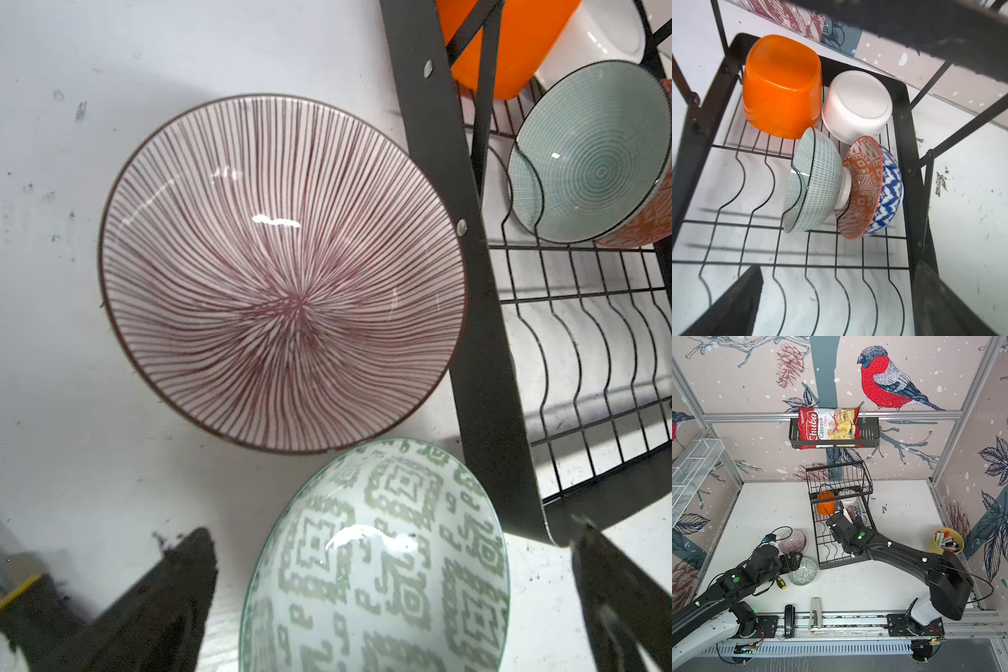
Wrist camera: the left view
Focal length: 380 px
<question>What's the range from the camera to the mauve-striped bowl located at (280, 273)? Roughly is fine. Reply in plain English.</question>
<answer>Close to 16 centimetres.</answer>
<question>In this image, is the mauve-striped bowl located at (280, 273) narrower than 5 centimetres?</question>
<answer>No.</answer>
